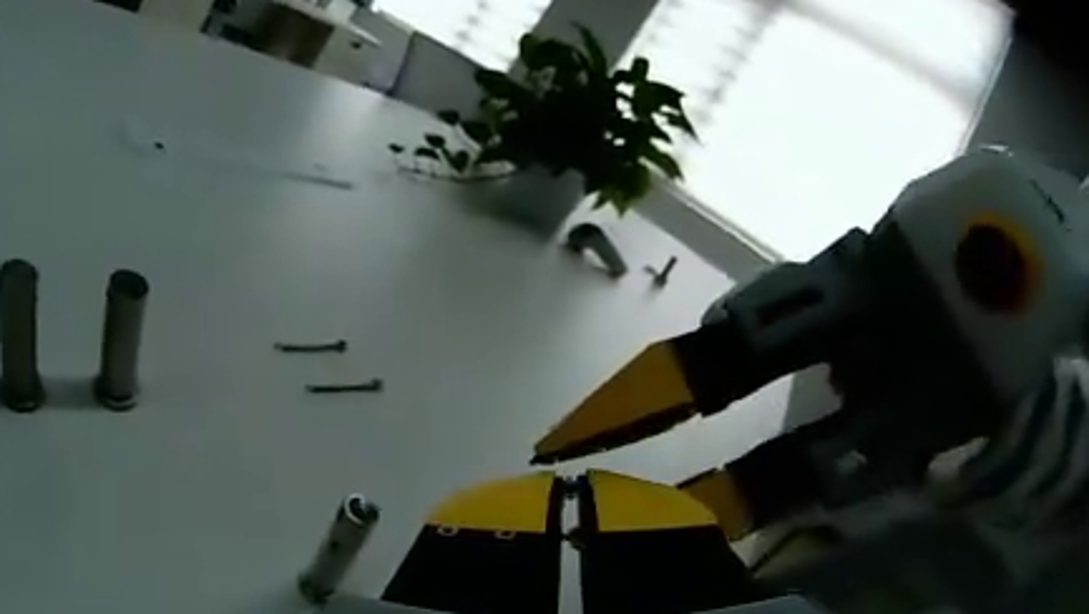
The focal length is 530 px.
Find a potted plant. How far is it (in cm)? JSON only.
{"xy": [562, 129], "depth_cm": 93.4}
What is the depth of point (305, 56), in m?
3.08
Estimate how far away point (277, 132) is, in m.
0.63
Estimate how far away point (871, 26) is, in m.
2.24
